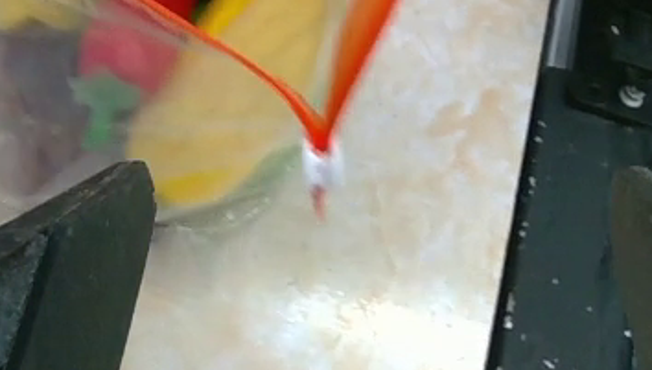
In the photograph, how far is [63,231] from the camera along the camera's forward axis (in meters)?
0.11

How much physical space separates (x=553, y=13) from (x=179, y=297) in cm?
26.7

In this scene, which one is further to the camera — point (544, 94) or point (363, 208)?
point (544, 94)

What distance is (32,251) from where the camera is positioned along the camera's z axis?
105mm

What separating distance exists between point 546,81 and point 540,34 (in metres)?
0.03

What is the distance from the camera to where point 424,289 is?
1.224ft

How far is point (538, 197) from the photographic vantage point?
1.313 feet

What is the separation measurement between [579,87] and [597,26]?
45mm

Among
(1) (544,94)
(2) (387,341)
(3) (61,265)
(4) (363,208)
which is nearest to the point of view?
(3) (61,265)

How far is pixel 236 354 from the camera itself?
348 millimetres

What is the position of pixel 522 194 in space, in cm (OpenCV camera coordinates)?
(10.0, 0.4, 40.3)

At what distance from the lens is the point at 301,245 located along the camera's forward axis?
0.37m

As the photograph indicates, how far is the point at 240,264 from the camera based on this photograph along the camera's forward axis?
14.32 inches

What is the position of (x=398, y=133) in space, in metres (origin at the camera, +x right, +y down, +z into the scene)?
(0.037, -0.027, 0.405)

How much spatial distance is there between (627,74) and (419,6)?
0.12 m

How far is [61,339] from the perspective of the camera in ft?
0.38

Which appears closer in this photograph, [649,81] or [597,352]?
[597,352]

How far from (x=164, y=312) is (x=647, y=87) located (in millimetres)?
280

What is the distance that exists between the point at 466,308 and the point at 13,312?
0.29 metres

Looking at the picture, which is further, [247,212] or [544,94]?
[544,94]

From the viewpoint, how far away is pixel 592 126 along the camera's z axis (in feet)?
1.39

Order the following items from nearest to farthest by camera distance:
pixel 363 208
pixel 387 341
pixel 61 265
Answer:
1. pixel 61 265
2. pixel 387 341
3. pixel 363 208

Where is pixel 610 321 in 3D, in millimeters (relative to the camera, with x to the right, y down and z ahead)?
(134, 64, 378)
